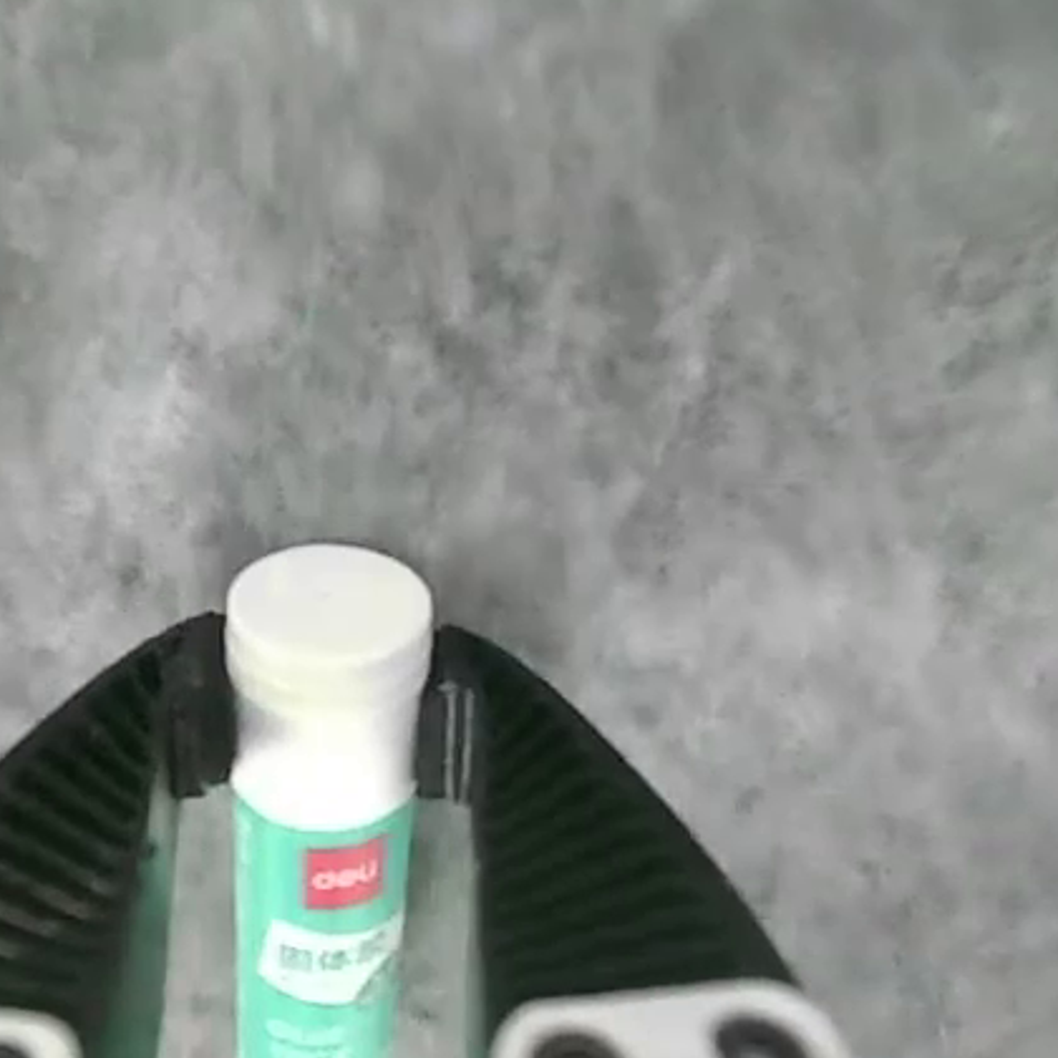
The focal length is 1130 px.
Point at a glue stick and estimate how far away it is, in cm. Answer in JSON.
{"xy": [331, 620], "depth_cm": 11.2}
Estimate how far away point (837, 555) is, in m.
0.128
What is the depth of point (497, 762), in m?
0.107
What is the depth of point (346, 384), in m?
0.121
